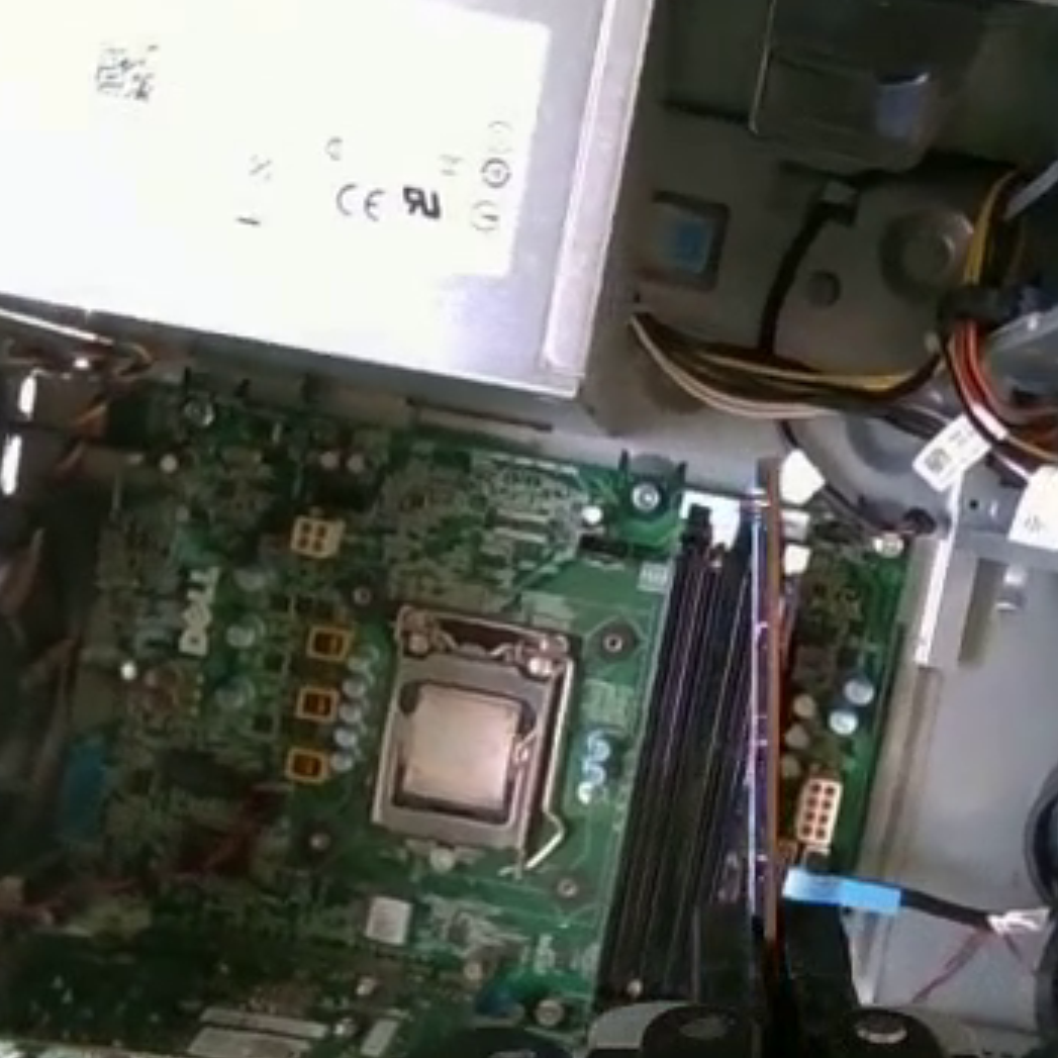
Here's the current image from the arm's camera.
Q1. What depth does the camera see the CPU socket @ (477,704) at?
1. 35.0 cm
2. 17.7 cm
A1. 1

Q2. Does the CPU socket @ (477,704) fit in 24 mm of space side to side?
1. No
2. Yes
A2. 1

